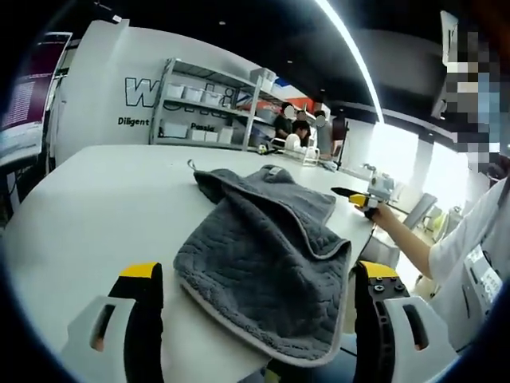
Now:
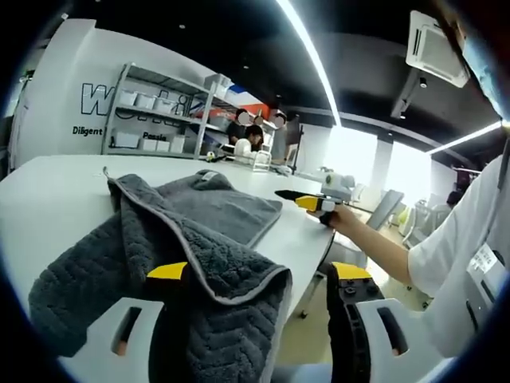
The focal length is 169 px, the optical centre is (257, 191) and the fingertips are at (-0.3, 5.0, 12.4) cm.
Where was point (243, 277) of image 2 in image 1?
[324, 243]
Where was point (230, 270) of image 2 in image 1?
[320, 238]
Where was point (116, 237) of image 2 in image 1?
[232, 217]
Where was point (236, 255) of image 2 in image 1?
[322, 229]
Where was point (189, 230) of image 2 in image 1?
[297, 212]
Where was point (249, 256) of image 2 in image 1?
[327, 231]
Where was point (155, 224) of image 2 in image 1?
[270, 208]
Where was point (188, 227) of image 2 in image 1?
[296, 210]
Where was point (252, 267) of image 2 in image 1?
[329, 238]
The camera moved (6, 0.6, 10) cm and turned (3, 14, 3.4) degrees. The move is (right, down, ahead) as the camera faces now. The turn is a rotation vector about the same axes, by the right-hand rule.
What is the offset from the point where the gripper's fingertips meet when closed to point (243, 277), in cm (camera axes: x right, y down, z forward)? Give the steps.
Same point in image 1: (324, 243)
Lens distortion: too large to triangulate
Depth ≈ 14.3 cm
Right of the camera ≈ -1.4 cm
Down from the camera ≈ 8.0 cm
Offset = (right, down, depth) − fingertips = (-1.4, 8.0, 14.3) − (-0.3, 5.0, 12.4) = (-1.1, 3.0, 1.9) cm
Would closing now pinch that exact spot? no
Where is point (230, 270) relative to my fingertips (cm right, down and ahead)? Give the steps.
Same point in image 1: (320, 238)
Lens distortion: too large to triangulate
Depth ≈ 13.4 cm
Right of the camera ≈ -2.4 cm
Down from the camera ≈ 6.9 cm
Offset = (right, down, depth) − fingertips = (-2.4, 6.9, 13.4) − (-0.3, 5.0, 12.4) = (-2.1, 1.9, 1.0) cm
Would closing now pinch that exact spot? no
